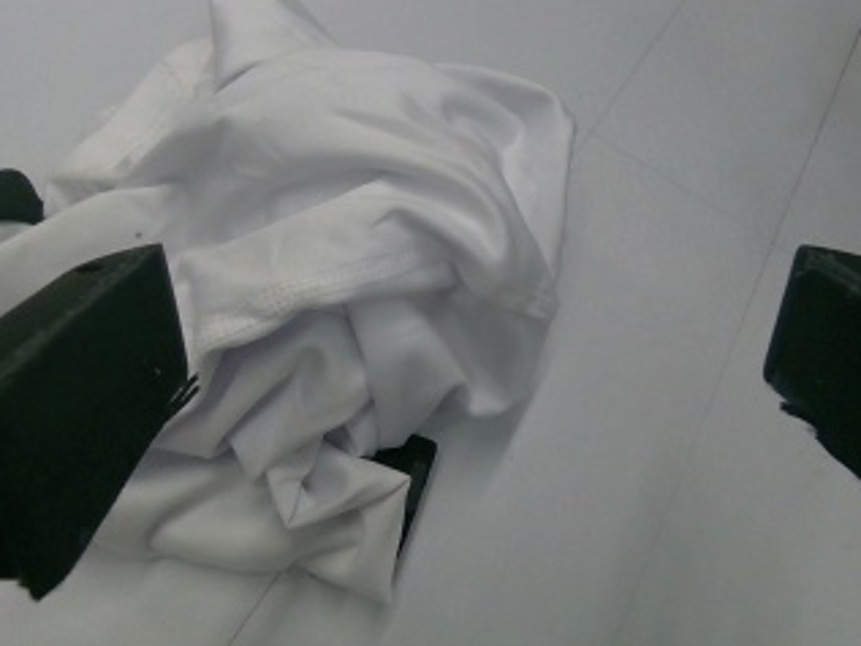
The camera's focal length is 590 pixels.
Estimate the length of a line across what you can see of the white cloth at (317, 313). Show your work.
Real size ≈ 13.7 cm
Edges: (76, 150), (456, 408)
Size in the image = √((456 − 76)² + (408 − 150)²) = 459 px
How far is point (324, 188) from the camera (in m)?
0.14
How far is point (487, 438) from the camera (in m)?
0.19
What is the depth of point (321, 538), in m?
0.15
